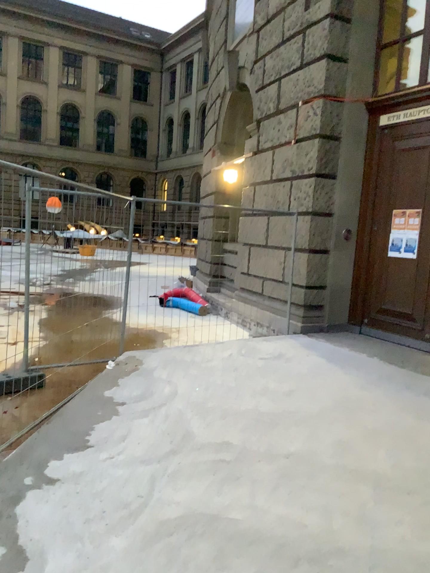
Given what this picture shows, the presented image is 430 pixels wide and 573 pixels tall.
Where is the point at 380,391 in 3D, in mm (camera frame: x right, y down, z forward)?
(1491, 998, 4258)

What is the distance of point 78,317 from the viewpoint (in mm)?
4109

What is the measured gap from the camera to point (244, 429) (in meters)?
3.41

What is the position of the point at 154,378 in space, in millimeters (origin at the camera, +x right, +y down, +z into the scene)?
(-548, 901, 4371)

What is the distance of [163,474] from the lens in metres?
2.77

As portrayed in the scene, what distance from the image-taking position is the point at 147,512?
2.41 m

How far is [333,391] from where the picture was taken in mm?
4219

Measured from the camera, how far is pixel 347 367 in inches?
192

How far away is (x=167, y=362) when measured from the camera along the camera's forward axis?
484 centimetres

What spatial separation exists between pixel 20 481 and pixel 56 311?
1435 mm

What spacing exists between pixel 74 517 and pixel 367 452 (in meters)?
1.90

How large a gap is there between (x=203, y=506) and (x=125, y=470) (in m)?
0.57

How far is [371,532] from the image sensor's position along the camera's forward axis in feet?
7.73

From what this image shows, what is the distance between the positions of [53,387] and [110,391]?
0.46 metres

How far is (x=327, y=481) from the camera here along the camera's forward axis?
2.79 meters

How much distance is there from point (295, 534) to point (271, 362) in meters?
2.71

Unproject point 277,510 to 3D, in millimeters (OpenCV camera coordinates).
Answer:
(332, 1202, 2484)
